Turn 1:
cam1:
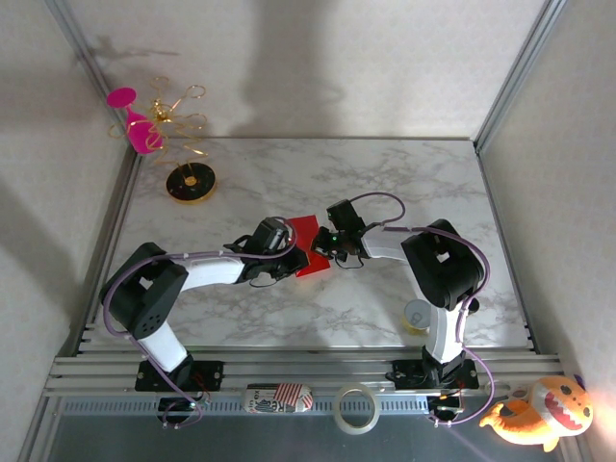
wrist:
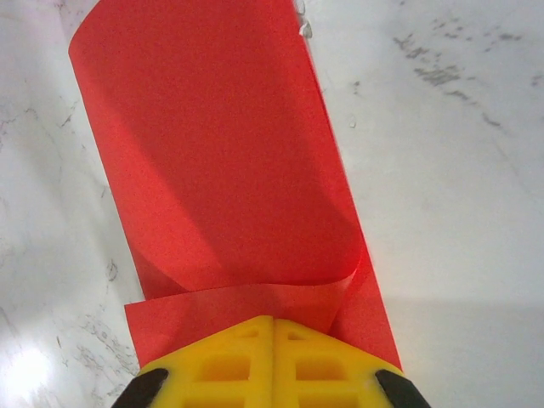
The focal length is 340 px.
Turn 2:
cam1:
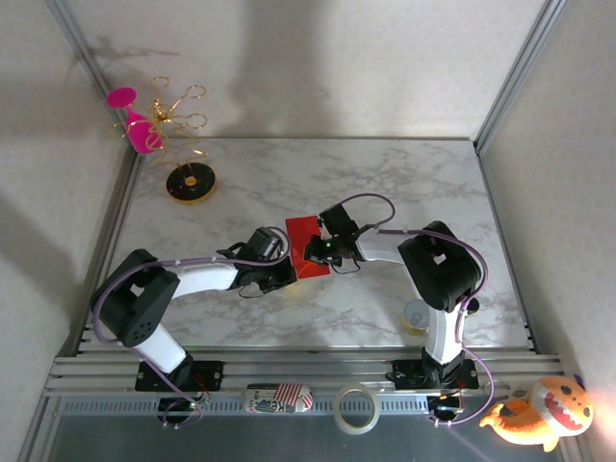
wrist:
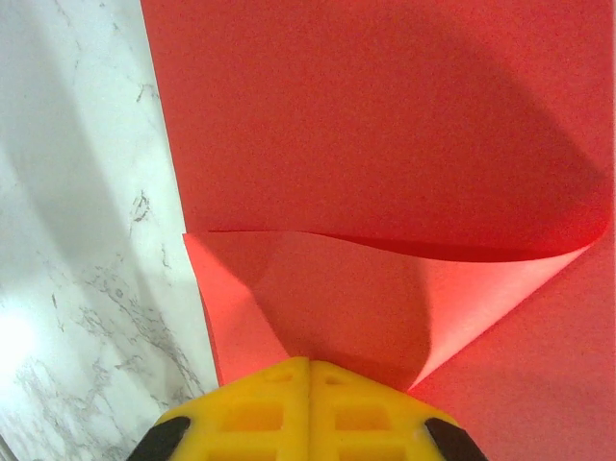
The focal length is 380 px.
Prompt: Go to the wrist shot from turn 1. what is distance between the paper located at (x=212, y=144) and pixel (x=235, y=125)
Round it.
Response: 1 cm

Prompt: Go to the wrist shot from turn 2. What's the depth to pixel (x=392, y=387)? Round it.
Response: 8 cm

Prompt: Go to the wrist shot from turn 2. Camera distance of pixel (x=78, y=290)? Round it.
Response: 18 cm

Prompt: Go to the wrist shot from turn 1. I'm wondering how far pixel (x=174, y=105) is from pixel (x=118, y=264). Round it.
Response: 8 cm

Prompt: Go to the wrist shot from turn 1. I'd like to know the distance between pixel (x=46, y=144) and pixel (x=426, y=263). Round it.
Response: 18 cm

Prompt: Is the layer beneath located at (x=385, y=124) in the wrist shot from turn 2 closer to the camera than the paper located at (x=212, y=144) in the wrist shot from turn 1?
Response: yes

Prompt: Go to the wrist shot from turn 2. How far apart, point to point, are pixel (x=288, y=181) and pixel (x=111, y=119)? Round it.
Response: 8 cm

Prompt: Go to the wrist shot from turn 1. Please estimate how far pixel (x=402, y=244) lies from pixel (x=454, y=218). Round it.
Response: 1 cm

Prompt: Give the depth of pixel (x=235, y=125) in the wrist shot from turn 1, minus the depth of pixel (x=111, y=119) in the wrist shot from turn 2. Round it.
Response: -4 cm

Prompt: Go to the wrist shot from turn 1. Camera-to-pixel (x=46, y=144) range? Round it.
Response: 17 cm

